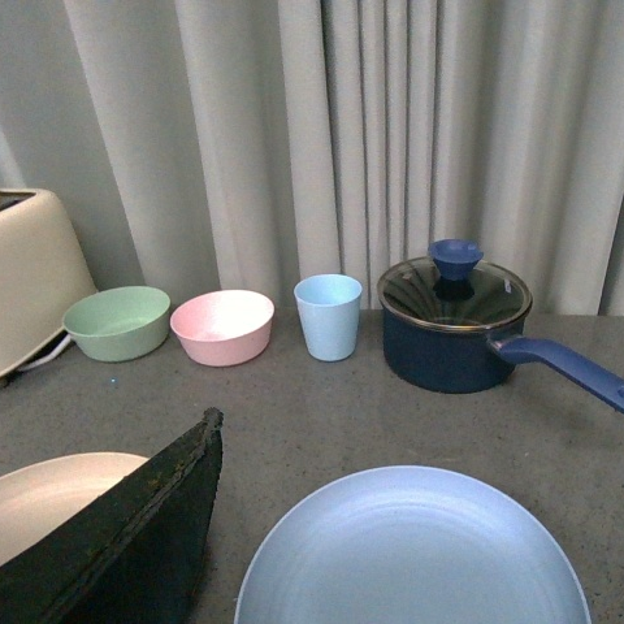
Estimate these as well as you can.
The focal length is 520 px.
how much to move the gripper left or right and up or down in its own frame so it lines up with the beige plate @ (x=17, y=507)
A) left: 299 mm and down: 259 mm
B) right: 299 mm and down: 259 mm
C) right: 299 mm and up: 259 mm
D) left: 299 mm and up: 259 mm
A)
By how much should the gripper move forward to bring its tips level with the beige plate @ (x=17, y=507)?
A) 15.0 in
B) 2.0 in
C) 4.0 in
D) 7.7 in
D)
